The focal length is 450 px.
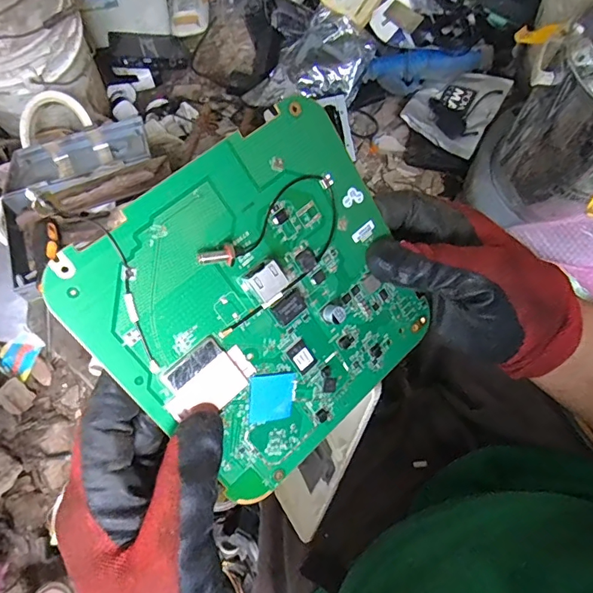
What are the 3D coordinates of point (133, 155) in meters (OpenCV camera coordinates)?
(-0.245, -0.211, 0.677)

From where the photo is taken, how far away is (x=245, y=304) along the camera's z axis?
0.24 meters

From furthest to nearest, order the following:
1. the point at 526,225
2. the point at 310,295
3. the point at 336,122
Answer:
1. the point at 336,122
2. the point at 526,225
3. the point at 310,295

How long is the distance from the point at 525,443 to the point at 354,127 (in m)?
0.92

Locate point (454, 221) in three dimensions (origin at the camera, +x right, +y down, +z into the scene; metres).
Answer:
(0.096, -0.046, 0.275)

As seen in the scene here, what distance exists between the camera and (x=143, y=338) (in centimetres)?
21.4

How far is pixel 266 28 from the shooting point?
1204mm

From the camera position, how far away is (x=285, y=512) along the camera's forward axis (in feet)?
1.38

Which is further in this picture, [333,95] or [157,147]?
[333,95]

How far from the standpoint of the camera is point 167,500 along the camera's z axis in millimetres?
198

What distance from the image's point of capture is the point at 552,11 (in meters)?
0.91

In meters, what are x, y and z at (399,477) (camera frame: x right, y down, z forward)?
(0.103, 0.182, 0.453)

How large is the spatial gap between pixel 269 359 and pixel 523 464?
0.29 metres

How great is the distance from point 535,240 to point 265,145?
84.4 centimetres

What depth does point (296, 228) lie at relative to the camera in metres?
0.25

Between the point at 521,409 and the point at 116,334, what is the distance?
35.7 centimetres

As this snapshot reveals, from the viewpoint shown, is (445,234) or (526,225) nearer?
(445,234)

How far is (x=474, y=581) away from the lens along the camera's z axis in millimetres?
278

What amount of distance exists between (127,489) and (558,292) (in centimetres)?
25.3

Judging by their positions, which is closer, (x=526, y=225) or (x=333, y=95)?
(x=526, y=225)

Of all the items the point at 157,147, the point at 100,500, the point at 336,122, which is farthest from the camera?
the point at 336,122

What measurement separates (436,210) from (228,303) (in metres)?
0.14

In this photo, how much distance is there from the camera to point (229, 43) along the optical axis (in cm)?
125.7
